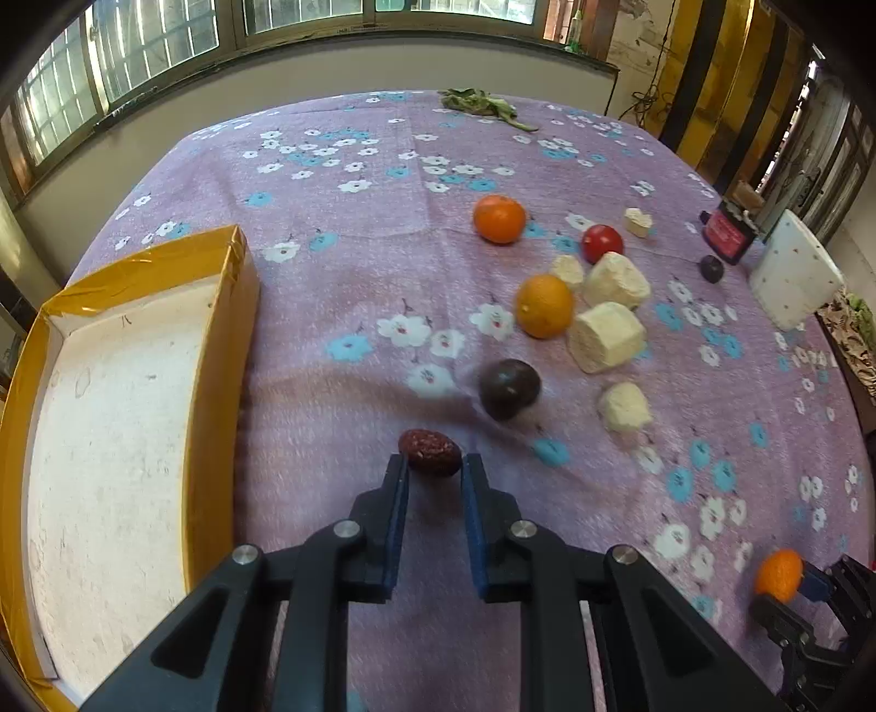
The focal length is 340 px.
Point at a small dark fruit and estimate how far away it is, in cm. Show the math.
Location: (509, 386)
Edge pixels: (481, 403), (533, 368)
Size in pixels = √((533 - 481)² + (403 - 368)²) = 63 px
Real size ≈ 2.7 cm
Depth = focal length × real size / size in pixels = 340 × 2.7 / 63 = 14.6 cm
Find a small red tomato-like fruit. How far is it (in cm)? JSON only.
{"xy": [600, 238], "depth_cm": 19.0}
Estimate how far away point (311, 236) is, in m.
0.21
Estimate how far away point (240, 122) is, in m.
0.33
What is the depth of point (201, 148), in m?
0.30
